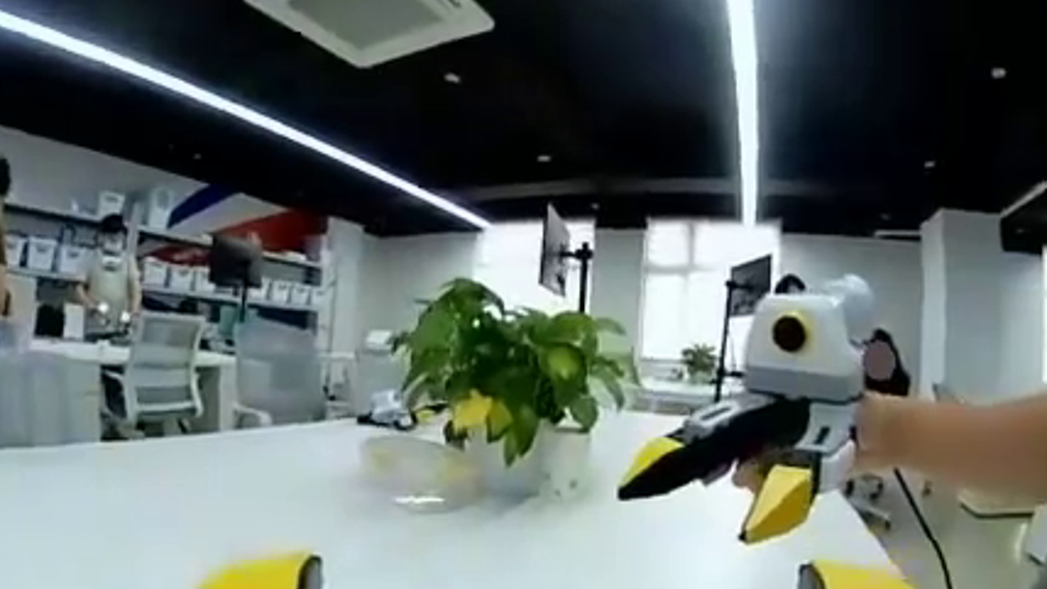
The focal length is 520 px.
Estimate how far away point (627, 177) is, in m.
4.923
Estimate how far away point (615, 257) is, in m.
5.976
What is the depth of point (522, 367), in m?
0.726
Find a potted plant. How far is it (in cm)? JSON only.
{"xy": [517, 377], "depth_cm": 71.5}
